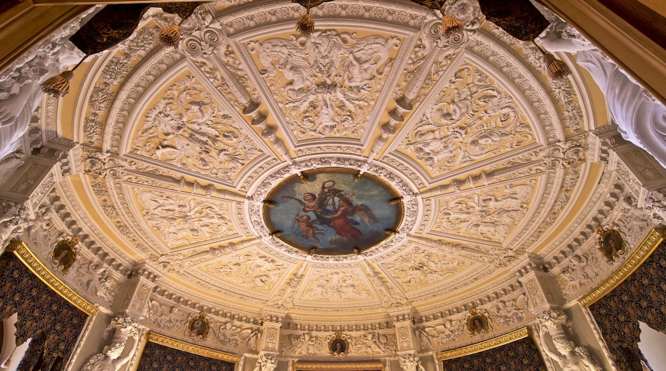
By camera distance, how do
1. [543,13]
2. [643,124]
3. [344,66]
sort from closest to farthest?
1. [643,124]
2. [543,13]
3. [344,66]

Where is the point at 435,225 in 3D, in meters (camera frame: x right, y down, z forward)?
(2.66, 1.04, 10.13)

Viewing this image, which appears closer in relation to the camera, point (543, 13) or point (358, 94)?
point (543, 13)

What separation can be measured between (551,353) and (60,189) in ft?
37.1

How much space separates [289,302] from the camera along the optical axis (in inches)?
489

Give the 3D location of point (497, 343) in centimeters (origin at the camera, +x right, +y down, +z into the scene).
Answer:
(436, 417, 1028)

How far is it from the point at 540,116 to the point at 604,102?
1.02m

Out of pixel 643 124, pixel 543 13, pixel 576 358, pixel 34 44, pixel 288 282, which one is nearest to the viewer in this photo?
pixel 34 44

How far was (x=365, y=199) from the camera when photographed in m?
9.68

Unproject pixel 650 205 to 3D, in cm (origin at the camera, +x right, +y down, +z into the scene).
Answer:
(499, 31, 612)

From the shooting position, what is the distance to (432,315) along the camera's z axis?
12.1 meters

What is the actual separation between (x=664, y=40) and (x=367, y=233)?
8.58 metres

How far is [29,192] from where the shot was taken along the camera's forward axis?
6477 mm

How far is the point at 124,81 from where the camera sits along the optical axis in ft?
22.7

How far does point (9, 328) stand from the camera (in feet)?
25.8

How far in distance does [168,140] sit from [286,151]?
7.99ft

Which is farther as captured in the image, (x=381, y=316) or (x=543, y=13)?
(x=381, y=316)

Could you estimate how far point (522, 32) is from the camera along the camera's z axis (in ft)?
15.4

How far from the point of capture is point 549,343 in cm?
915

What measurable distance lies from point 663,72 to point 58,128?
8.32 metres

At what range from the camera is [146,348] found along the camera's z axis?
995 cm

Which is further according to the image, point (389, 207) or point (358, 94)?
point (389, 207)

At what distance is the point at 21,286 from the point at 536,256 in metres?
11.7
